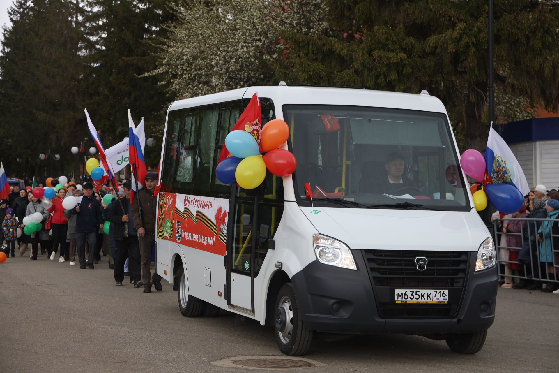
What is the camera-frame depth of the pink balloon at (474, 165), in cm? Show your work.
Edge pixels: (476, 150), (476, 180)
True span across the line of sight ≈ 33.7 cm
Span in the image = 180 - 150 = 30 px
Focal length ≈ 800 px
Depth = focal length × true span / span in the image = 800 × 33.7 / 30 = 898.7 cm
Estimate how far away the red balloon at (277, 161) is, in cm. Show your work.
Edge pixels: (264, 162), (296, 162)
True span across the line of sight ≈ 30.9 cm
Span in the image = 296 - 264 = 32 px
Depth = focal length × true span / span in the image = 800 × 30.9 / 32 = 772.5 cm
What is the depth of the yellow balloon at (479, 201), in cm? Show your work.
Edge pixels: (477, 190), (482, 210)
True span across the line of sight ≈ 22.6 cm
Span in the image = √((482 - 477)² + (210 - 190)²) = 21 px
Depth = focal length × true span / span in the image = 800 × 22.6 / 21 = 861.0 cm
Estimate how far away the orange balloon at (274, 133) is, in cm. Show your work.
Edge pixels: (274, 119), (274, 149)
True span across the line of sight ≈ 29.8 cm
Span in the image = 149 - 119 = 30 px
Depth = focal length × true span / span in the image = 800 × 29.8 / 30 = 794.7 cm
